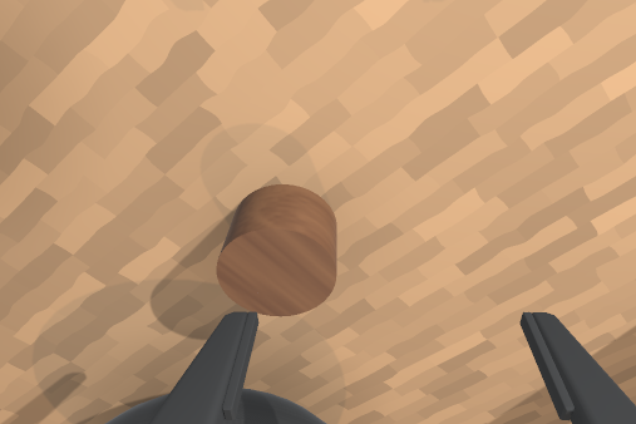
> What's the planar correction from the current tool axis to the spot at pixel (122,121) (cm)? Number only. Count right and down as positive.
-10.4, -2.9
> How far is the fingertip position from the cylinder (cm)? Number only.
6.0
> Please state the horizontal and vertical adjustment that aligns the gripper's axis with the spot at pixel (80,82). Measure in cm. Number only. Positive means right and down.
-11.5, -4.6
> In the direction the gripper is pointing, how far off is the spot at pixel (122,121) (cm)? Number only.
7.2
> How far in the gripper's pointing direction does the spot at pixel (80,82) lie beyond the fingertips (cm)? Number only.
7.2
